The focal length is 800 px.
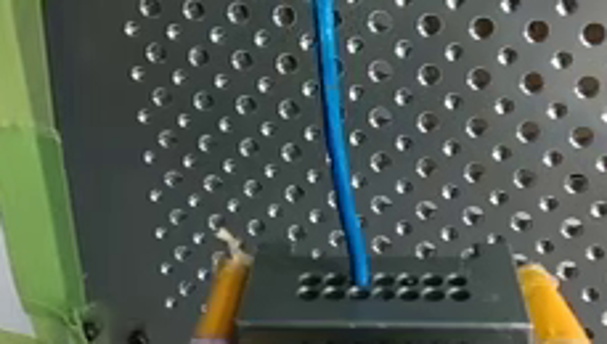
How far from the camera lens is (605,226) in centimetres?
30.8

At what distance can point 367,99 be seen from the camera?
0.323 m

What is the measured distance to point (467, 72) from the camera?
30.3cm

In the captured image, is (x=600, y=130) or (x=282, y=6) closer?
(x=600, y=130)

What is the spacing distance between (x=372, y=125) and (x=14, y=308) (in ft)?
0.798

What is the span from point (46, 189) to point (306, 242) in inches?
5.31

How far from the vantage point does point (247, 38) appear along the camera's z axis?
33.1 cm

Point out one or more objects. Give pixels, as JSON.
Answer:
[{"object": "dark perforated connector block", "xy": [385, 308]}, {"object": "cable", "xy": [330, 41]}]

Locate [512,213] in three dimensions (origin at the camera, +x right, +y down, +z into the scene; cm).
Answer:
(8.6, 1.7, 32.0)

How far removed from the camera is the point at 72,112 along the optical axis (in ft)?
1.243

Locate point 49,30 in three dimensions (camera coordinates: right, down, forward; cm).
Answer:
(-11.2, -6.3, 36.5)

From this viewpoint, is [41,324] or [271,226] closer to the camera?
[271,226]

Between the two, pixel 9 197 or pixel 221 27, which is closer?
pixel 221 27

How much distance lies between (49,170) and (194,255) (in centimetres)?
8.2

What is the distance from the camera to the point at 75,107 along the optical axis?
0.377m

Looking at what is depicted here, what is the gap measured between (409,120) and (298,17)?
61 mm

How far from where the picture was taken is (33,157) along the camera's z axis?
39.9 centimetres

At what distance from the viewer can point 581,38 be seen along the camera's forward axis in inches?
11.13
